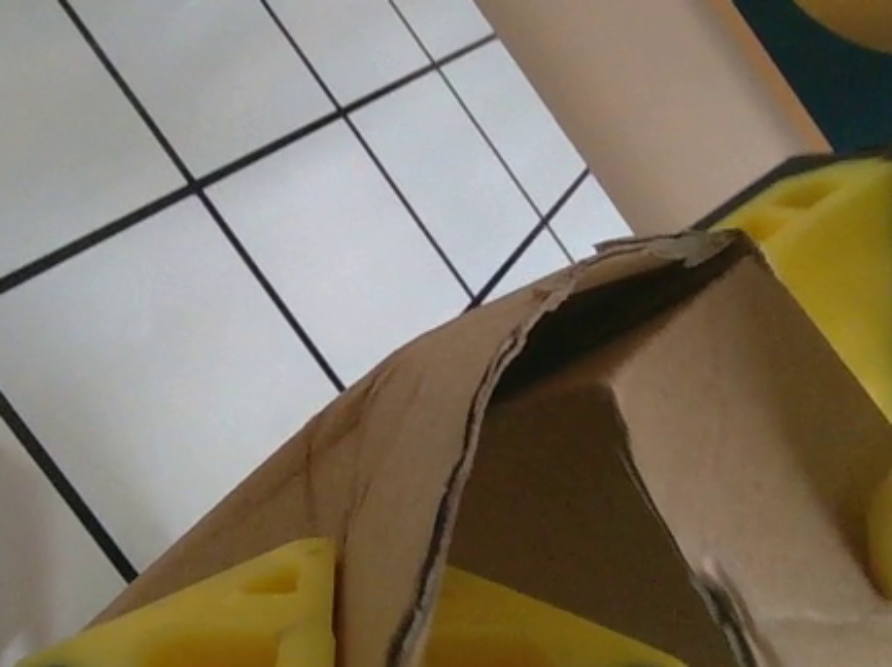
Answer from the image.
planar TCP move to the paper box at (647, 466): Right by 3.0 centimetres, then up by 2.1 centimetres.
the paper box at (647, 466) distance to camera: 8.0 centimetres.
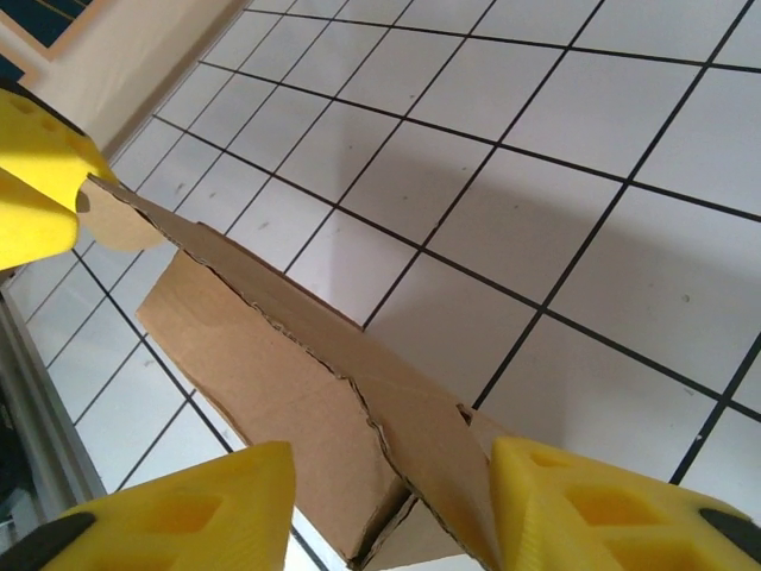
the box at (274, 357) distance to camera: 15.2 centimetres.
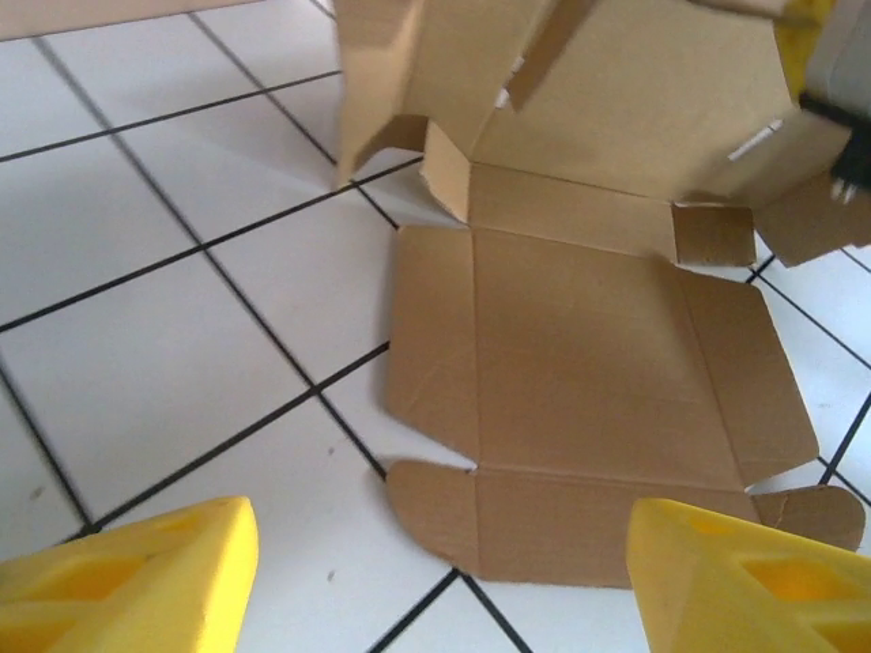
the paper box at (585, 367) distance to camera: 29.1 centimetres.
